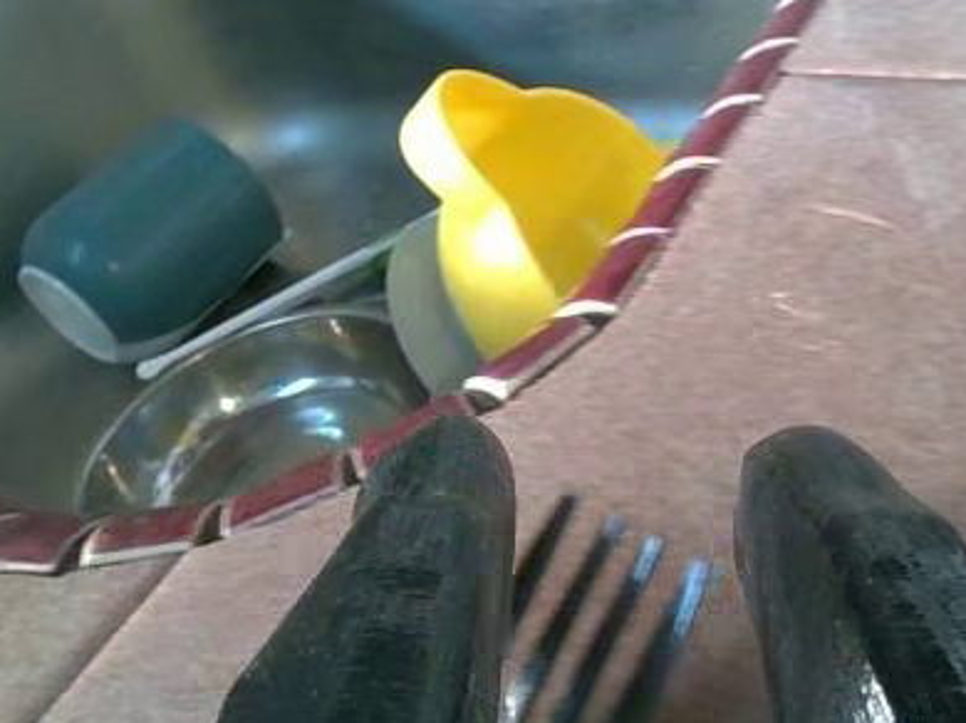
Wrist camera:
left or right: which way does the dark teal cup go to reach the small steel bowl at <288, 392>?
right
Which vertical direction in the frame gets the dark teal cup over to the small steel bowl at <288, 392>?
down
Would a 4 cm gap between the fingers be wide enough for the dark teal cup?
No.
